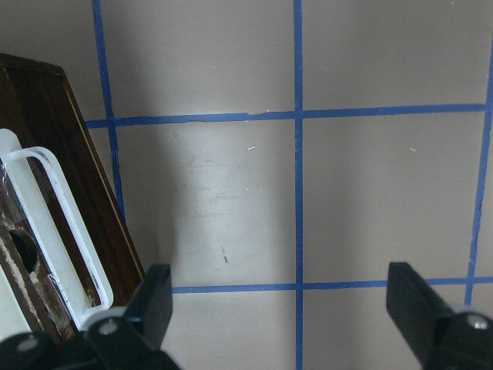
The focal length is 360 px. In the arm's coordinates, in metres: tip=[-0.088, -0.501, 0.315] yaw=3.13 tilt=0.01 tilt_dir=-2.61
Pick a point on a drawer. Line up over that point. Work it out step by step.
Drawer: at (46, 116)
Where the gripper would land: (264, 165)
Error right in the image ≈ -0.228 m
Error up in the image ≈ 0.069 m
Image right, in the arm's axes = (cos(yaw), sin(yaw)) = (cos(3.13), sin(3.13)) = (-1.000, 0.012)
Image up, in the arm's axes = (-sin(yaw), cos(yaw)) = (-0.012, -1.000)
Move = error right × image right + error up × image up = -0.228 × (-1.000, 0.012) + 0.069 × (-0.012, -1.000) = (0.227, -0.072) m
New position = tip + move = (-0.088, -0.501) + (0.227, -0.072) = (0.139, -0.573) m
Length of the move = √(0.227² + (-0.072)²) = 0.238 m
Already lined up (within 0.02 m)? 0.238 ≥ 0.02, so no
